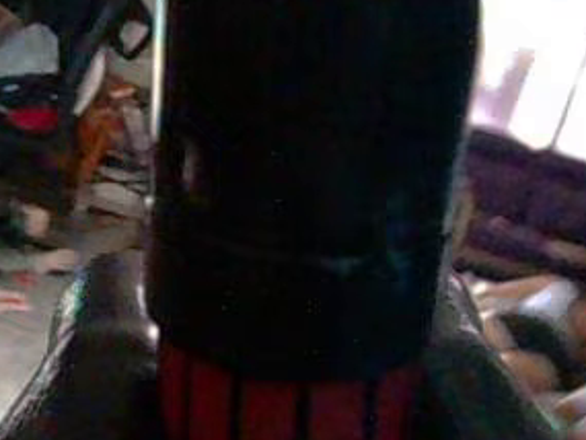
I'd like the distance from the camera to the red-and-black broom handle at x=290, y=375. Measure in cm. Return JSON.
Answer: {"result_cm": 5.8}
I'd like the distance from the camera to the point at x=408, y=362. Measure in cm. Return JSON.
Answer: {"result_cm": 6.2}
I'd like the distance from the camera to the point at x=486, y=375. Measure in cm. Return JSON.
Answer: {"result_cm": 6.8}
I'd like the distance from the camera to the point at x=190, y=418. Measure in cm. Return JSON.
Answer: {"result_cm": 6.2}
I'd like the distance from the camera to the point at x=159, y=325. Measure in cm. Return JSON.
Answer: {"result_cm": 6.2}
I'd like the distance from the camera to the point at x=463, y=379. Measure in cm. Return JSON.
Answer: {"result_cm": 6.7}
